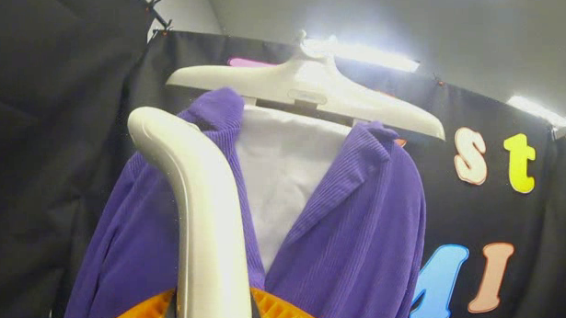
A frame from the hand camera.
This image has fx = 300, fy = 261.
The spot at pixel (210, 50) sits 114.8 centimetres from the camera.
The depth of the spot at pixel (28, 207) is 57.7 centimetres.
The distance between the lens and the spot at pixel (40, 307) is 54.7 centimetres.
The range from the camera to the spot at pixel (216, 73) is 39.6 centimetres.
Of the spot at pixel (298, 149) and the spot at pixel (5, 286), the more remote from the camera is the spot at pixel (5, 286).
The estimated depth of the spot at pixel (285, 51) from the camera is 106.9 centimetres.
The segment joining the spot at pixel (40, 307) and the spot at pixel (285, 51) has a length of 129.2 centimetres.
The spot at pixel (5, 286) lies at a distance from the spot at pixel (298, 149) of about 82.3 centimetres.
